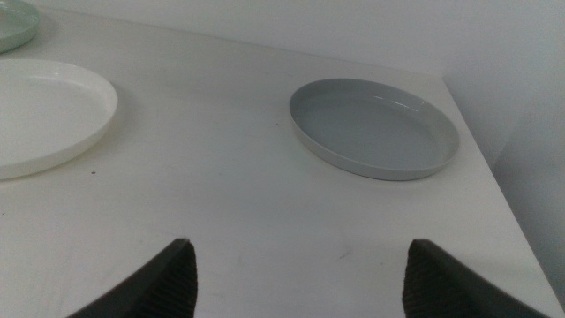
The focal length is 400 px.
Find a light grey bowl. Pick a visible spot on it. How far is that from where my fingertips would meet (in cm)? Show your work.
Where the fingertips would meet: at (301, 268), depth ≈ 11.9 cm
Light grey bowl: at (372, 128), depth ≈ 45.0 cm
Forward = object depth − fingertip depth = 45.0 − 11.9 = 33.1 cm
Right of the fingertips ≈ 10.0 cm
Down from the fingertips ≈ -6.9 cm
Straight-line distance = √(forward² + right² + down²) = √(33.1² + 10.0² + (-6.9)²) = 35.3 cm
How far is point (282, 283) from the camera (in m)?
0.266
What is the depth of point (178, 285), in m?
0.100
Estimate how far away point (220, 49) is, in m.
0.579
